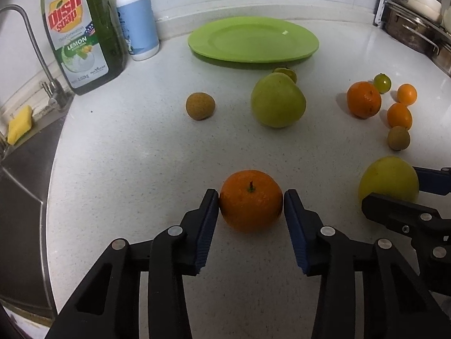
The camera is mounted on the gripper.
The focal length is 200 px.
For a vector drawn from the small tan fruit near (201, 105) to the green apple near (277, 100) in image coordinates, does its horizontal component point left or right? Right.
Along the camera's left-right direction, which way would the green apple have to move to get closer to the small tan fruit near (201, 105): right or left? Left.
